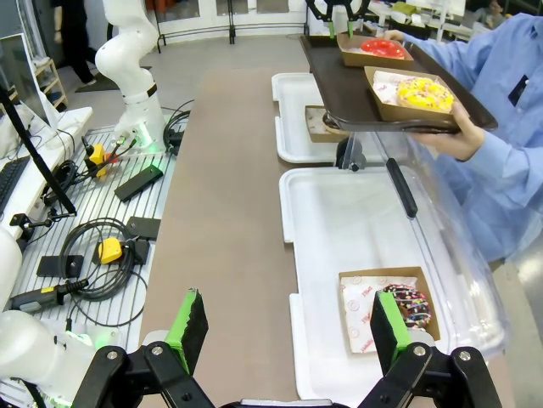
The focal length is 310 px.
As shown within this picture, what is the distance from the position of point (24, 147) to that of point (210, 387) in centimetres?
119.3

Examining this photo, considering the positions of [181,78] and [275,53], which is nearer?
[181,78]

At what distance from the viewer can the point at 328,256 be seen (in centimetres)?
51.4

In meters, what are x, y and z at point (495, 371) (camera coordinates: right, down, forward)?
(0.366, 0.263, 0.356)

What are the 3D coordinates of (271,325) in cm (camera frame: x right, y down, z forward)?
(0.0, 17.1, 44.2)

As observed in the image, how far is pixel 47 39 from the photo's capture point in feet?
9.966

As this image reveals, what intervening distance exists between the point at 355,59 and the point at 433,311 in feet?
1.504

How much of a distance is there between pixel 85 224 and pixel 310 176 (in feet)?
1.964

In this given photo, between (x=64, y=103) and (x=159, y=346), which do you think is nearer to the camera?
(x=159, y=346)

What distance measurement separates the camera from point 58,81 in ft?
8.425

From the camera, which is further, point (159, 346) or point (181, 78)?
point (181, 78)

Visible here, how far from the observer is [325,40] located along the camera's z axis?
0.602 metres

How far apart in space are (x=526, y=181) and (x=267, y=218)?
459mm

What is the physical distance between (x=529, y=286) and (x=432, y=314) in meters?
1.587

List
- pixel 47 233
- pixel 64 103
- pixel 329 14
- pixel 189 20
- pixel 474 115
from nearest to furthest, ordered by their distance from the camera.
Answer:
pixel 474 115
pixel 329 14
pixel 47 233
pixel 64 103
pixel 189 20

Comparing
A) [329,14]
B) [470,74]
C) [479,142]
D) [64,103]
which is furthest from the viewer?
[64,103]

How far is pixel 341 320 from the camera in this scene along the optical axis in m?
0.438

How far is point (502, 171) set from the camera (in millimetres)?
354

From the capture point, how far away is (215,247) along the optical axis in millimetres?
539

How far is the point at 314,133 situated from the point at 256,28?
3785mm

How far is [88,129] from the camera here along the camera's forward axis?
1072 mm

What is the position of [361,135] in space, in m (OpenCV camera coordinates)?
(0.173, -0.146, 0.570)

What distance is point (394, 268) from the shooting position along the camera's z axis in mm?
461
